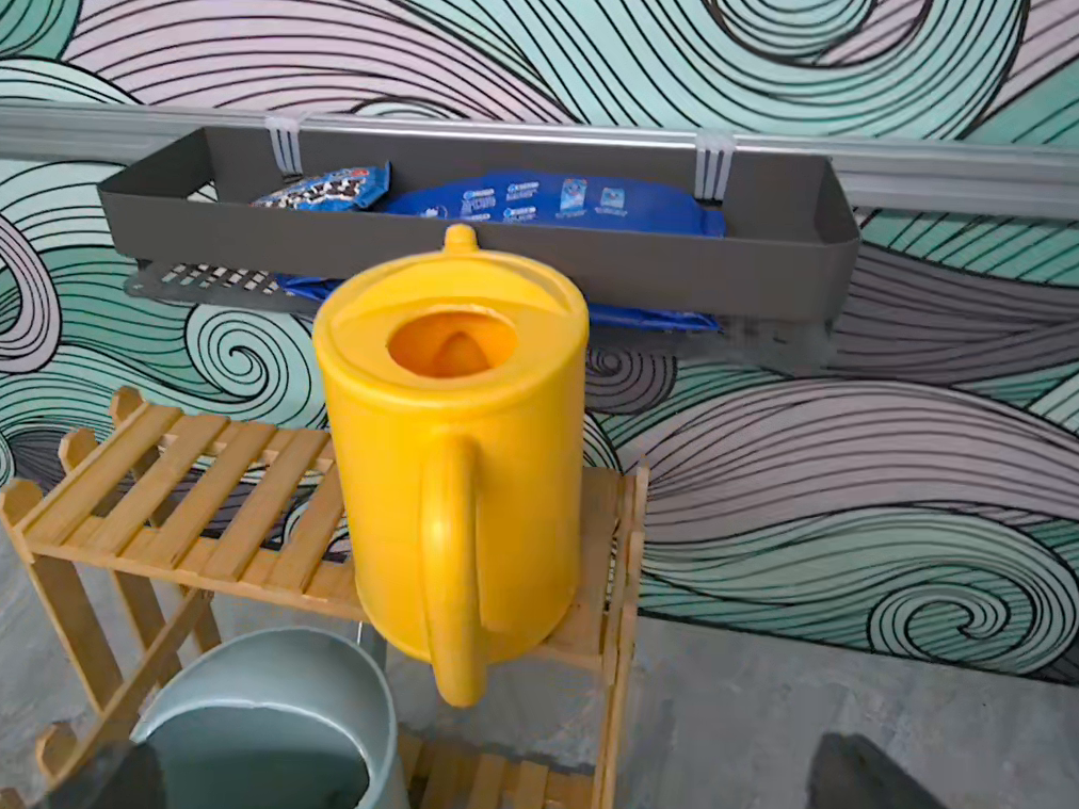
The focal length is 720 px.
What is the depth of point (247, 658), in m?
0.335
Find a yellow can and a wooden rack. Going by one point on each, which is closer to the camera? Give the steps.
Yellow can: at (449, 339), depth ~ 25.8 cm
Wooden rack: at (123, 517), depth ~ 35.0 cm
Compare the depths: 25.8 < 35.0
Answer: yellow can
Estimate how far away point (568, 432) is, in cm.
24.5
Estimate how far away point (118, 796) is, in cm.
9.0
